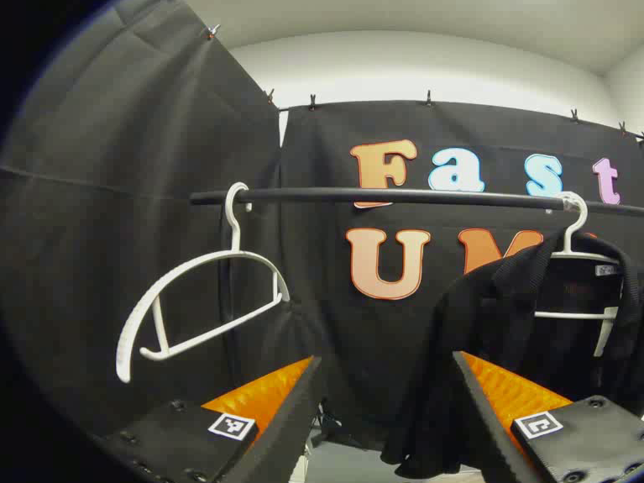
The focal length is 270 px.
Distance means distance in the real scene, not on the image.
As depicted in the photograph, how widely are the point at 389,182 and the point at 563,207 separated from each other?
0.771m

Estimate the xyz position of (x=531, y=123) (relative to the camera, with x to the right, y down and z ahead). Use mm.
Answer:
(892, -614, 816)

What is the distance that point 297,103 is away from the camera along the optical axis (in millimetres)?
1202

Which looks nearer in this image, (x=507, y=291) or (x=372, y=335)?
(x=507, y=291)

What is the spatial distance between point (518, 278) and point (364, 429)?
117.9 centimetres

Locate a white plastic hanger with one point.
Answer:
[567, 252]

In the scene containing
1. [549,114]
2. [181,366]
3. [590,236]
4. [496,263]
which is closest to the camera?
[590,236]

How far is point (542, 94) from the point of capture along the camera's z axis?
2.734 feet

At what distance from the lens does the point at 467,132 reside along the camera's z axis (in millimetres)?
926

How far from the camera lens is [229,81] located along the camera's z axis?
735 mm

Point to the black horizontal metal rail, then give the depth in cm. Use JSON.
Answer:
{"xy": [439, 197], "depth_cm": 26.0}

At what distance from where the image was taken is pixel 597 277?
0.197 m

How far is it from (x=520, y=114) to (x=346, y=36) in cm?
116.8

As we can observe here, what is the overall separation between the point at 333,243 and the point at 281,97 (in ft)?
3.061

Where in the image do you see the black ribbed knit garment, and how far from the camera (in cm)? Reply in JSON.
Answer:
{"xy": [523, 325], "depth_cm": 23.3}

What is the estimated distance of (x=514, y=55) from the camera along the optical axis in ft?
2.985

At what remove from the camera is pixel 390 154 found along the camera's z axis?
995 mm

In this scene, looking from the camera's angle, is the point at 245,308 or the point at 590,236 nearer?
the point at 590,236

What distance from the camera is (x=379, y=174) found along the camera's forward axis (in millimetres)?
983

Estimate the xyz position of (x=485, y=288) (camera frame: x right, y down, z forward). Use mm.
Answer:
(217, 75, 308)
